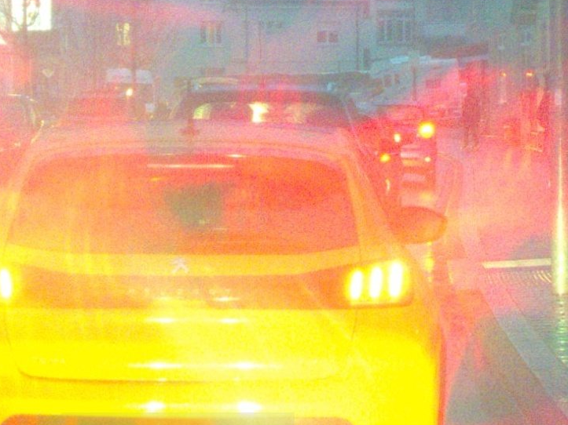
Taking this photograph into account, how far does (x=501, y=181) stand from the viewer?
19933 millimetres

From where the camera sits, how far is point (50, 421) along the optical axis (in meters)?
8.16

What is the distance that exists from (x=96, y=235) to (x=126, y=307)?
295mm

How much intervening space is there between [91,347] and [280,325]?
1.91ft

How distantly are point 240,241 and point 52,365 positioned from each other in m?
0.69

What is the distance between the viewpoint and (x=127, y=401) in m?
8.18

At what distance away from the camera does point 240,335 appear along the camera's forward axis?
8225mm

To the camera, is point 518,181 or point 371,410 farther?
point 518,181

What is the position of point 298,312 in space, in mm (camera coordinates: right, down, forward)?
(45, 299, 8143)

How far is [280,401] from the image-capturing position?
8193 millimetres

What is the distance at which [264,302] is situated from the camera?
26.8 ft

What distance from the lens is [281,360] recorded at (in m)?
8.23

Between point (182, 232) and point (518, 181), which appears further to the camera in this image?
point (518, 181)

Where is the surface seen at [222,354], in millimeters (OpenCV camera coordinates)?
(-187, 429, 8203)

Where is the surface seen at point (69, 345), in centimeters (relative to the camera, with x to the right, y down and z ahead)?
(-65, 40, 822)

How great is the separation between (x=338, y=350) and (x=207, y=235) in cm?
53

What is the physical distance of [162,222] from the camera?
8.26 meters

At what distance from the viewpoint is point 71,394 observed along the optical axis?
8185 millimetres

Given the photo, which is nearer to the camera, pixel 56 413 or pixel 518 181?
pixel 56 413

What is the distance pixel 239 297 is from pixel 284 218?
0.28 meters

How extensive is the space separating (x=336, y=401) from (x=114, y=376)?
68 centimetres
